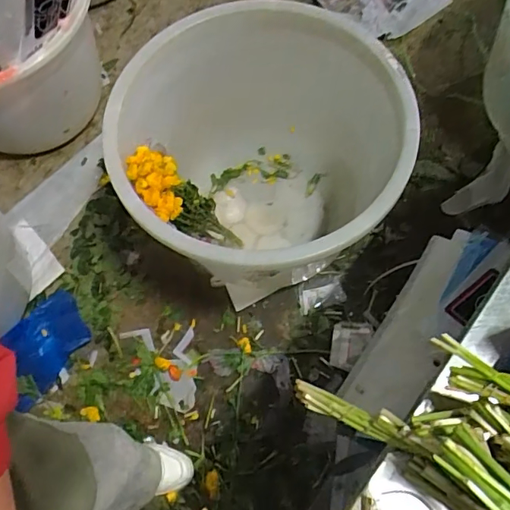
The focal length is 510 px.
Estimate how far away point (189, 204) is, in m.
0.989
